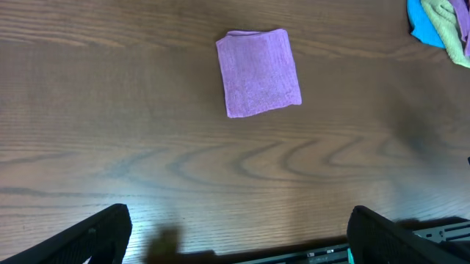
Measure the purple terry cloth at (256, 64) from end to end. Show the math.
True size ≈ 15.5 cm
Endpoints: (251, 32), (265, 111)
Size in pixels = √((265 − 251)² + (111 − 32)²) = 80 px
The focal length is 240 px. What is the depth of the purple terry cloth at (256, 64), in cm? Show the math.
Distance = focal length × true size ÷ size in pixels = 240 × 15.5 ÷ 80 = 46.5 cm
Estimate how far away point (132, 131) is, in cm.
40.9
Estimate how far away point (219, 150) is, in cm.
44.2
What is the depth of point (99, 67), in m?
0.405
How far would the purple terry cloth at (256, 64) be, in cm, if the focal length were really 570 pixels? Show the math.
Distance = focal length × true size ÷ size in pixels = 570 × 15.5 ÷ 80 = 110.4 cm
